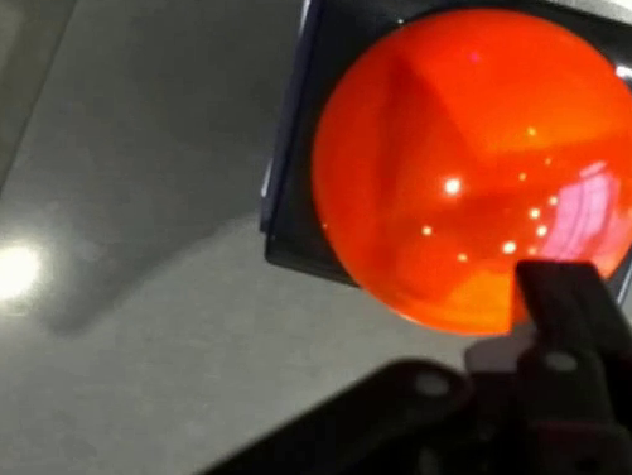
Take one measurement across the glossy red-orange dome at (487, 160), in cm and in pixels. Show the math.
Actual size ≈ 8.4 cm
Edge pixels: (331, 244), (625, 86)
Size in the image = √((625 − 331)² + (244 − 86)²) = 334 px
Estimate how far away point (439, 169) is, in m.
0.214
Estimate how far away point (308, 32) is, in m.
0.239
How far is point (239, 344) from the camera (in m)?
0.372
